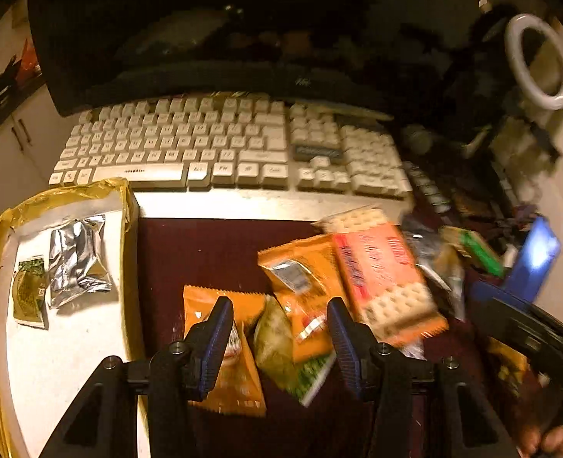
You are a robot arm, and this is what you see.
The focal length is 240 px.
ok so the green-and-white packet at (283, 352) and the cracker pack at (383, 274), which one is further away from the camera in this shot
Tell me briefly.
the cracker pack

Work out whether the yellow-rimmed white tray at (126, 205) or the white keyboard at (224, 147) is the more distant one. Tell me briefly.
The white keyboard, it's more distant.

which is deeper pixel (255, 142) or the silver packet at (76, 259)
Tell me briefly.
Pixel (255, 142), I'd say.

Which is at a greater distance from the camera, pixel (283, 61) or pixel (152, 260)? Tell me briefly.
Pixel (283, 61) is more distant.

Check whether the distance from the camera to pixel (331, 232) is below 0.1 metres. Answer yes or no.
no

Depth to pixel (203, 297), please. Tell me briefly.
The depth is 0.156 metres.

